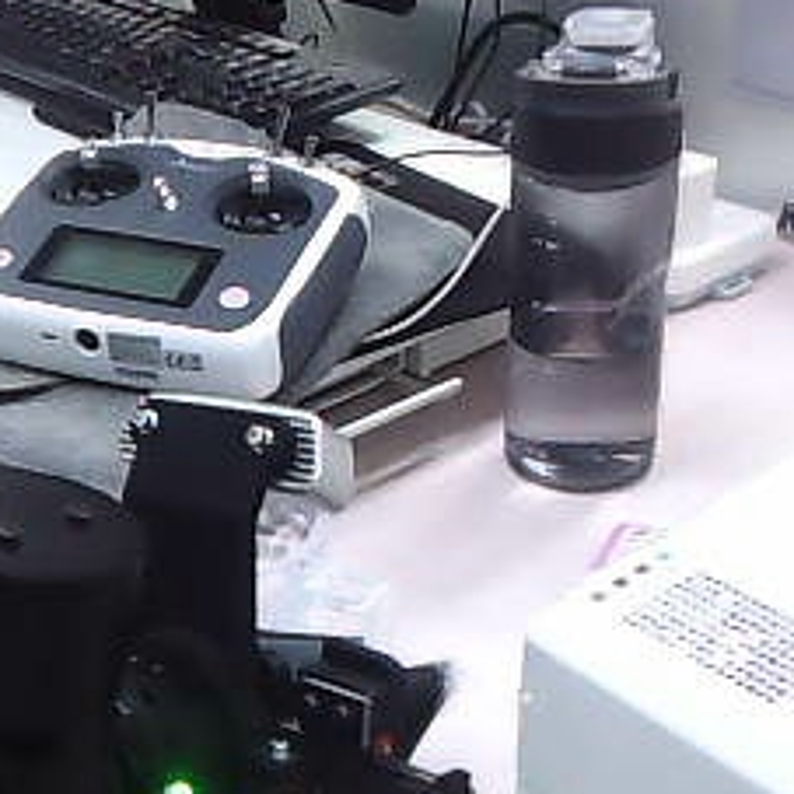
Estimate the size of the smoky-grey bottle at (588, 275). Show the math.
Actual size: about 21.1 cm
Endpoints: (573, 492), (607, 3)
Apparent size = sqrt((607 - 573)^2 + (492 - 3)^2) = 490 px
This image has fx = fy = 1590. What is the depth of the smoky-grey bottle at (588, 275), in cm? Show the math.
Depth = focal length * actual size / apparent size = 1590 * 21.1 / 490 = 68.5 cm
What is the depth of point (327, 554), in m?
0.72
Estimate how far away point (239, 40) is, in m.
1.07
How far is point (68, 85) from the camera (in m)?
1.04
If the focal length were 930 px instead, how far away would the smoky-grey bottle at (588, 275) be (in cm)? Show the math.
Depth = focal length * actual size / apparent size = 930 * 21.1 / 490 = 40.0 cm
